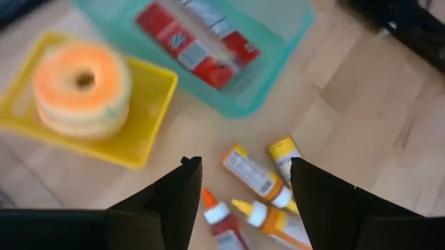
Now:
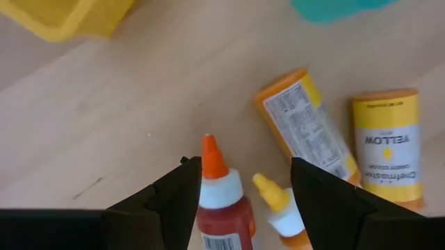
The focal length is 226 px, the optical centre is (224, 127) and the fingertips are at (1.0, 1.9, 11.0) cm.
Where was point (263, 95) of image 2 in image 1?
[222, 159]
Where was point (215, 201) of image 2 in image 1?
[216, 218]
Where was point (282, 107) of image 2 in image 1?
[231, 163]
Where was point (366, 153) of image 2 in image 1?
[281, 170]
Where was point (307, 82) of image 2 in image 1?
[238, 147]
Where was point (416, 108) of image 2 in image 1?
[293, 142]
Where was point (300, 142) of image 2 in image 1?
[245, 176]
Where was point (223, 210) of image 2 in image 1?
[221, 221]
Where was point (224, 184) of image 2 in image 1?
[217, 208]
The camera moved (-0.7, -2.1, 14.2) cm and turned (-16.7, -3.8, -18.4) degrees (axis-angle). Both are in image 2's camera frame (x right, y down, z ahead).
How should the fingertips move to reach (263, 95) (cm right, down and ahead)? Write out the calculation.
Match in image 1: (222, 159)
Lens distortion: small
With the camera's turn undone = (222, 159) rotated by (16.7, 3.8, 18.4) degrees = (237, 94)
Shift in x = 237 − 263 = -26 px
Pixels from centre = 237 − 224 = 13 px
Depth = (focal length × move right − pixels from centre × move ahead) ÷ shift = (226 × (-0.7) − 13 × 14.2) ÷ (-26) = (-158.2 − 184.6) ÷ (-26) = -342.8 ÷ (-26) = 13.2 cm
Right of the camera = (x − centre x) × depth ÷ focal length = (263 − 224) × 13.2 ÷ 226 = 2.3 cm
Down from the camera = (y − centre y) × depth ÷ focal length = (95 − 127) × 13.2 ÷ 226 = -1.9 cm
From the fingertips = (right, down, depth) − fingertips = (2.3, -1.9, 13.2) − (1.0, 1.9, 11.0) = (1.3, -3.8, 2.2) cm
Is that point where the fingertips would close? no
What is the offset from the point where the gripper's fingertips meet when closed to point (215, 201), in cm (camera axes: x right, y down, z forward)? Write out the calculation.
Match in image 1: (216, 218)
Lens distortion: small
With the camera's turn undone = (216, 218) rotated by (16.7, 3.8, 18.4) degrees = (215, 144)
Shift in y = 144 − 201 = -57 px
Pixels from centre = 144 − 127 = 17 px
Depth = (focal length × move down − pixels from centre × move ahead) ÷ shift = (226 × (-2.1) − 17 × 14.2) ÷ (-57) = (-474.6 − 241.4) ÷ (-57) = -716 ÷ (-57) = 12.6 cm
Right of the camera = (x − centre x) × depth ÷ focal length = (215 − 224) × 12.6 ÷ 226 = -0.5 cm
Down from the camera = (y − centre y) × depth ÷ focal length = (201 − 127) × 12.6 ÷ 226 = 4.1 cm
From the fingertips = (right, down, depth) − fingertips = (-0.5, 4.1, 12.6) − (1.0, 1.9, 11.0) = (-1.5, 2.2, 1.6) cm
Is that point where the fingertips would close? no
